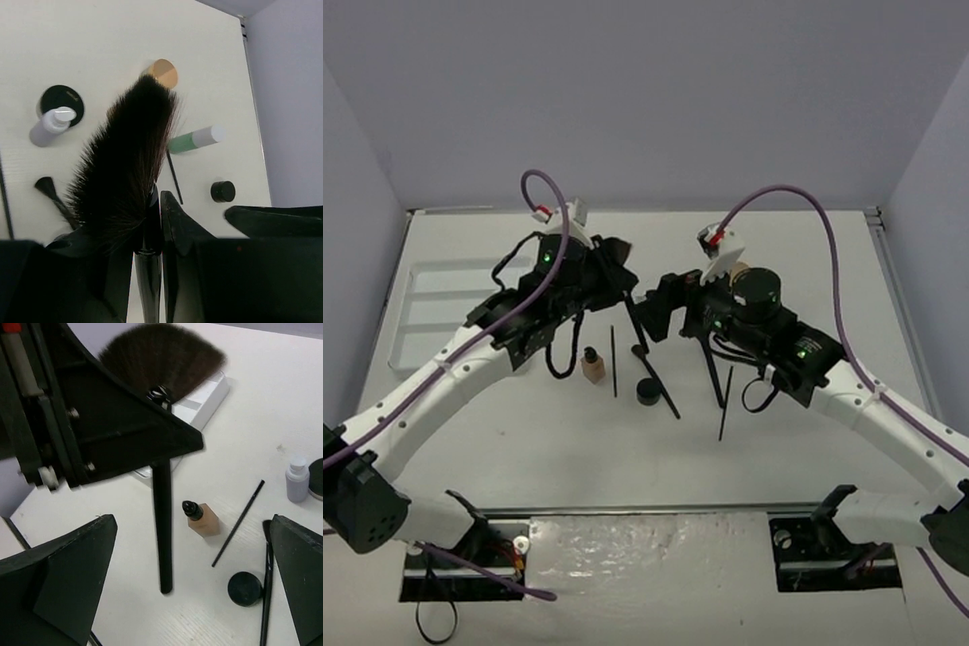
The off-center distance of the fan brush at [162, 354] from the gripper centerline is 0.7 inches left.
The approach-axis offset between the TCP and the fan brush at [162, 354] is 3.0 inches.
